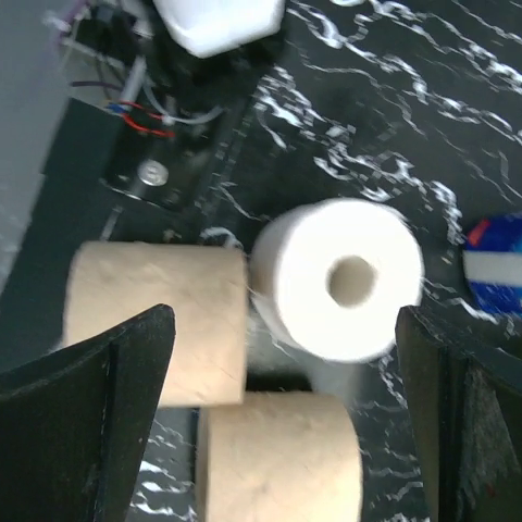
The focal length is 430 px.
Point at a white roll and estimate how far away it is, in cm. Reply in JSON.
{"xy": [337, 265], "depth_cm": 30.4}
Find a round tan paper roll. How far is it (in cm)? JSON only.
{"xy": [117, 280], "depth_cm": 26.2}
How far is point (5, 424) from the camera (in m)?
0.064
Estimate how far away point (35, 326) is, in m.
0.328
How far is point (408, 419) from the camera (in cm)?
42.4
